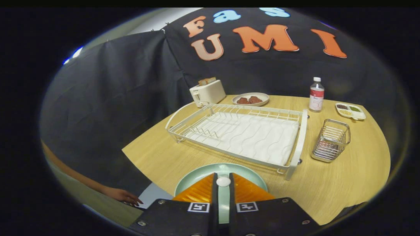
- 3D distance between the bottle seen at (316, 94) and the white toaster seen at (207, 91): 21 inches
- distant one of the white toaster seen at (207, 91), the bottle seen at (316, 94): The white toaster
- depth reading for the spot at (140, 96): 38 inches
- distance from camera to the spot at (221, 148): 15 inches
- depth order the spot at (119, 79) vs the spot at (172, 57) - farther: The spot at (172, 57)
